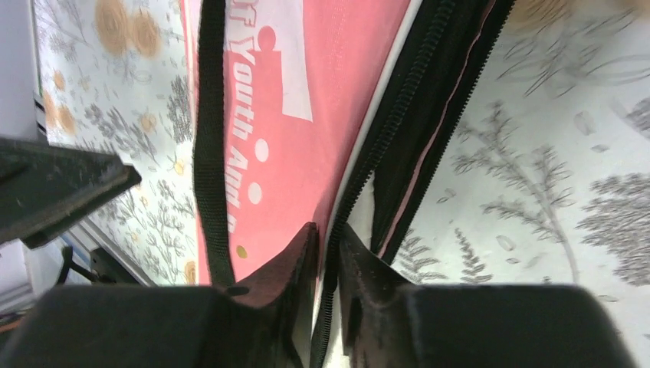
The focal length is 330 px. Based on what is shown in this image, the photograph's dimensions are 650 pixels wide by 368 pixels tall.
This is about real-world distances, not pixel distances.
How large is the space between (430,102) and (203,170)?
13.7cm

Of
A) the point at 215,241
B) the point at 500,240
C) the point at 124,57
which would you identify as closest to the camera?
the point at 500,240

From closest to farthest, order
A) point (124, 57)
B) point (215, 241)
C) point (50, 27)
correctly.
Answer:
point (215, 241) → point (124, 57) → point (50, 27)

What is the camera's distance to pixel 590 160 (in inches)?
5.05

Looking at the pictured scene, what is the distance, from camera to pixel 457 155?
15.3 cm

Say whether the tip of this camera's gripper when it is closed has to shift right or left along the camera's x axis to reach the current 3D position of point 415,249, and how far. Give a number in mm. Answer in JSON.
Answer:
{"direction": "right", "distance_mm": 48}

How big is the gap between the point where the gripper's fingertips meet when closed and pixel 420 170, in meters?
0.053

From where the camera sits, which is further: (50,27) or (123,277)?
(123,277)

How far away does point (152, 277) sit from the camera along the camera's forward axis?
33.8 centimetres

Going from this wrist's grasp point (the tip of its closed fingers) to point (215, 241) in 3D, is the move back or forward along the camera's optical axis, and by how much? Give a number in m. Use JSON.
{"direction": "forward", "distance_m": 0.057}

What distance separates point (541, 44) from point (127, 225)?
0.365 meters

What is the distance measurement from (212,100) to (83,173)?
76 mm

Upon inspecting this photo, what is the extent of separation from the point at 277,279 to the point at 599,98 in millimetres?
132

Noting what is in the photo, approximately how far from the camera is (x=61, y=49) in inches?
11.85

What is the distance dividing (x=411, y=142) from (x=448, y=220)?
4.7 centimetres

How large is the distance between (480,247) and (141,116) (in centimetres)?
26.5

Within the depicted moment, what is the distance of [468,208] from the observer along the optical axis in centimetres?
15.7

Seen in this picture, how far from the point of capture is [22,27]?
380 mm

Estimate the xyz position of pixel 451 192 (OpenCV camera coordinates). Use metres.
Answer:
(0.059, 0.002, 0.159)

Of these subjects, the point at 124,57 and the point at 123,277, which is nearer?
the point at 124,57

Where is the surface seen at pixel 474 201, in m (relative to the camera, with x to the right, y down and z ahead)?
(0.069, 0.006, 0.155)

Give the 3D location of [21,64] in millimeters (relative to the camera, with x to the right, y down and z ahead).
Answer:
(-363, -146, 388)

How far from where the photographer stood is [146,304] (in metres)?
0.033

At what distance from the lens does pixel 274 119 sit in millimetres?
170

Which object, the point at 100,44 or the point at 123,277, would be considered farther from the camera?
the point at 123,277

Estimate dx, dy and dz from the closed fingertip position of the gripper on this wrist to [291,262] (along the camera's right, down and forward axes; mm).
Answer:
(-10, 3, -55)

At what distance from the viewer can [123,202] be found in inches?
12.76
